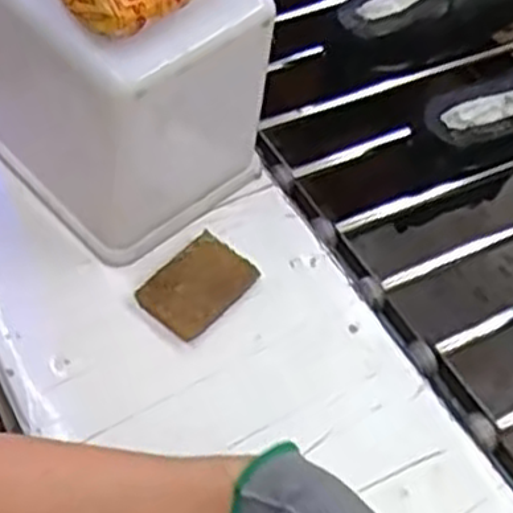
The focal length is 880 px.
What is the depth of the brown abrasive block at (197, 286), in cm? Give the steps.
Opposite edges: (159, 323), (235, 250)
Actual size ≈ 6.8 cm
Size in pixels = √((235 − 159)² + (323 − 250)²) = 105 px
Distance from the camera = focal length × actual size ÷ size in pixels = 880 × 6.8 ÷ 105 = 57.0 cm
